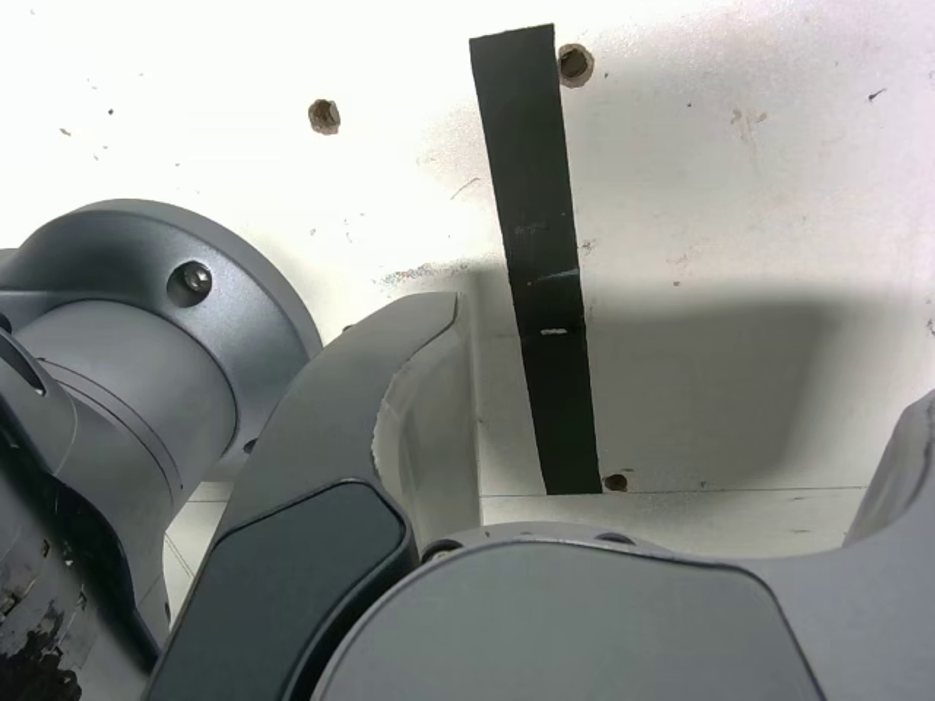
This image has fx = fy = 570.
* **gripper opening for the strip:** 2.0 cm
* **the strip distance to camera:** 16.7 cm
